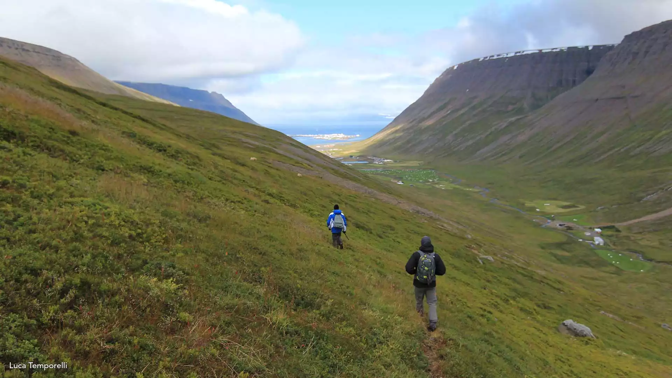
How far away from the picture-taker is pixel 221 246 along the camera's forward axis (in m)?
14.7

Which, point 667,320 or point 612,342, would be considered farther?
point 667,320

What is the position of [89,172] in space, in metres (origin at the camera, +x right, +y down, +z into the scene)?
(-13.76, -0.95, 18.45)

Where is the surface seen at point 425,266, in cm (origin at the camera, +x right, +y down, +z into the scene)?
(387, 334, 1427)

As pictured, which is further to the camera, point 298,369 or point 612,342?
point 612,342

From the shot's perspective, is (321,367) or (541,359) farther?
(541,359)

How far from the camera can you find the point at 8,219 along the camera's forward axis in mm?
10930

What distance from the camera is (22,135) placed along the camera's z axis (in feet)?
61.9

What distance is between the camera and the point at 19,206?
12.0m

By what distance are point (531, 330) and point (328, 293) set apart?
20208mm

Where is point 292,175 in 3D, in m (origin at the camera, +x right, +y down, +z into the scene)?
(-7.32, -2.28, 56.06)

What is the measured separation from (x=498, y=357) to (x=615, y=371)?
13.8m

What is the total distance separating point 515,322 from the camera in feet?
86.6

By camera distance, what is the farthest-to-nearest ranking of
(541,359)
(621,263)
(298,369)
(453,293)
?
1. (621,263)
2. (453,293)
3. (541,359)
4. (298,369)

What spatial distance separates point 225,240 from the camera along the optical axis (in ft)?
50.7

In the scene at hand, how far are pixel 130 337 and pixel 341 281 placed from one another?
32.3 feet

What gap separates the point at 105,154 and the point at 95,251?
49.0 feet

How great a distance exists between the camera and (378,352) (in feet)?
39.5

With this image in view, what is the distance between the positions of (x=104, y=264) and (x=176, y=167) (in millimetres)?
18906

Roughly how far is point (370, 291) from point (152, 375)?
1117cm

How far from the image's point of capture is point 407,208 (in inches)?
2911

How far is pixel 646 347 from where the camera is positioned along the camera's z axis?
115 ft

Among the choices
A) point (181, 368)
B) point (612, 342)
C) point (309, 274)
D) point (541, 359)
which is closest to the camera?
point (181, 368)
